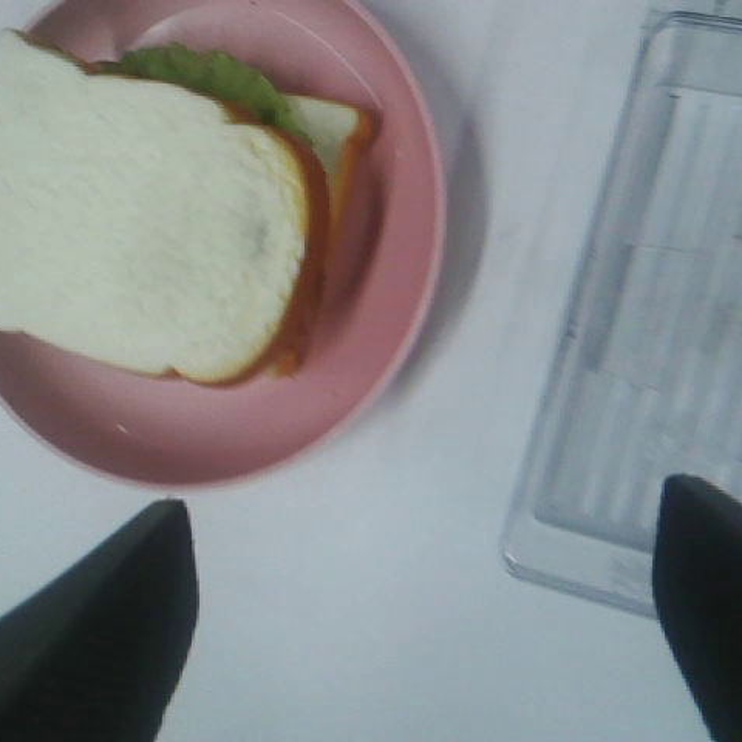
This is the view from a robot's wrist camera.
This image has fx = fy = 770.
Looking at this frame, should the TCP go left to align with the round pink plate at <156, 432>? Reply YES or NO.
YES.

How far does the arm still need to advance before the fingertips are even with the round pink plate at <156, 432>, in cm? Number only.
18.7

